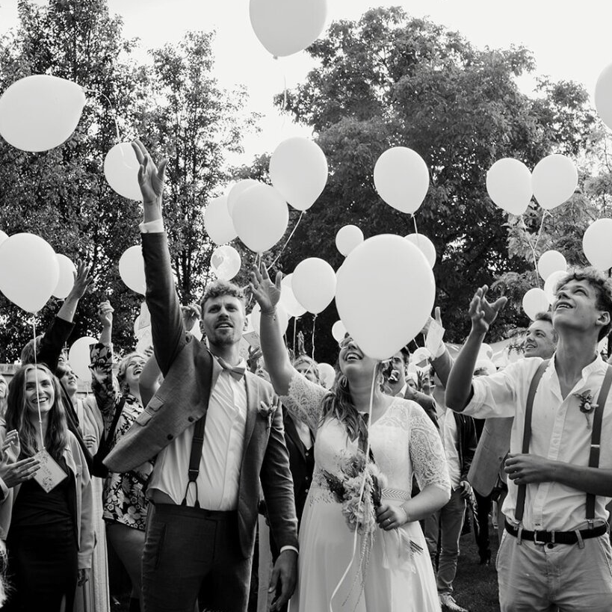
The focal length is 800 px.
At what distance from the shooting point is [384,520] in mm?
2999

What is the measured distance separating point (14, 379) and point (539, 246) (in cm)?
1213

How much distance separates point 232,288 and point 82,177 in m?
13.3

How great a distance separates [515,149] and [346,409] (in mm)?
16973

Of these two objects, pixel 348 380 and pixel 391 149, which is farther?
pixel 391 149

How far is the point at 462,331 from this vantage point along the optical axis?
1939cm

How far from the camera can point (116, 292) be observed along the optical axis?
17.9 m

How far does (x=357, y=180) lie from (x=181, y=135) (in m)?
4.57

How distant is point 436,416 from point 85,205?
1155 centimetres

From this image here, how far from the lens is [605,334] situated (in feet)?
11.0

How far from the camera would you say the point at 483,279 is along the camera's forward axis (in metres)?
19.4

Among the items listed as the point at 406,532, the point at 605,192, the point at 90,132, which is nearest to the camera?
the point at 406,532

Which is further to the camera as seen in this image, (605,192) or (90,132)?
(90,132)

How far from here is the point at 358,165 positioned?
1832cm

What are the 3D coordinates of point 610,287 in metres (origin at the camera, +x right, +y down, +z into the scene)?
(1.25, -0.08, 3.27)

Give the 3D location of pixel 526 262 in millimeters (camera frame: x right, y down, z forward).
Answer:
(5029, -989, 18240)

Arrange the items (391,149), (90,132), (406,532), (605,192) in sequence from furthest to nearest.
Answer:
(90,132) → (605,192) → (391,149) → (406,532)

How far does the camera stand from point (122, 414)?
448 cm

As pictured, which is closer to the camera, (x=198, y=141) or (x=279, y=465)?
(x=279, y=465)

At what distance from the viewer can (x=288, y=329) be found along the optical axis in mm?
17682

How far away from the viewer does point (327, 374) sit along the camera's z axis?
665 cm

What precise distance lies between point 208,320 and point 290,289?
3728 mm

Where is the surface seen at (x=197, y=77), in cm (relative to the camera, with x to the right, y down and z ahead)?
(-268, -565, 1981)
